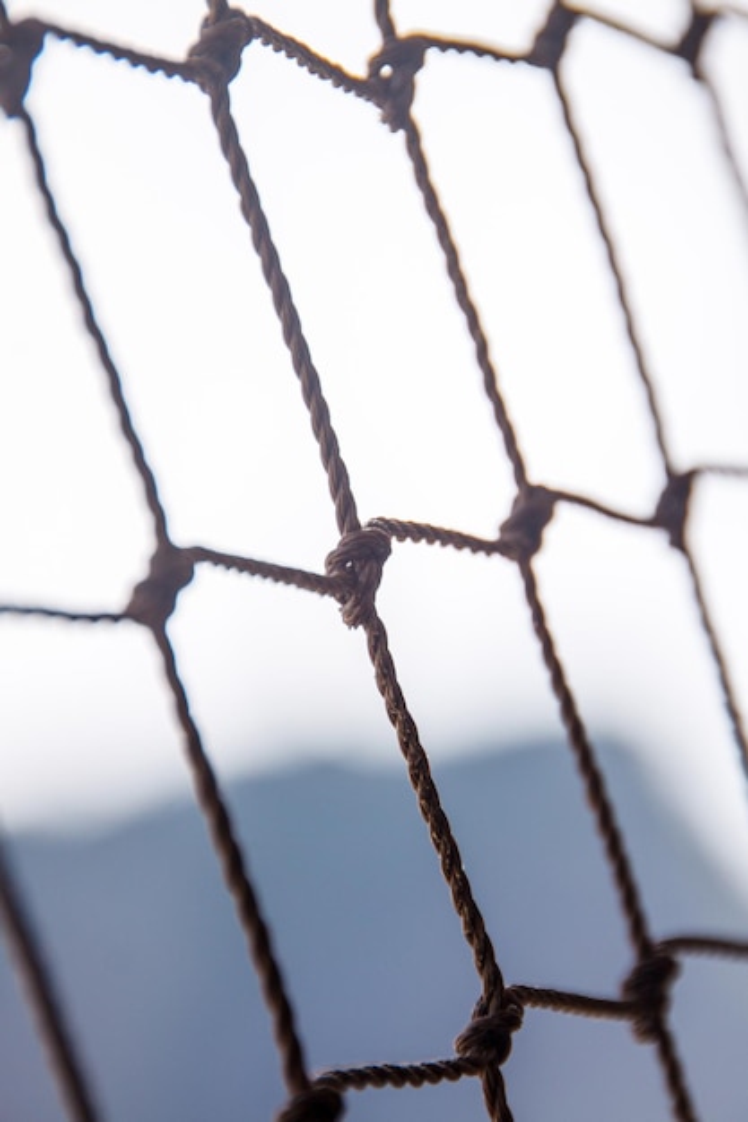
What is the distance between the camera and the vertical rope seen at (235, 879) (cm)?
=> 35.4 cm
I'd like the distance from the camera to the rope knot seen at (357, 570). Use cm.
=> 40.8 cm
Could you work out the distance between the spot at (372, 549) and the vertical rope seen at (235, 879) (cm)?
=> 8.7 cm
Guess how far the brown rope seen at (284, 314) is from the lens. Use cm.
=> 40.9 cm
Quick sanity check: the spot at (411, 51) more than 28 cm out from the camera?
=> yep
Is the gap between the camera and the spot at (357, 586) smaller than 90 cm?
=> yep
From the viewpoint of this shot, is the spot at (531, 531) under 23 cm away?
=> nope
What's the camera's distance to the spot at (372, 549) (cm)?
=> 40.9 cm
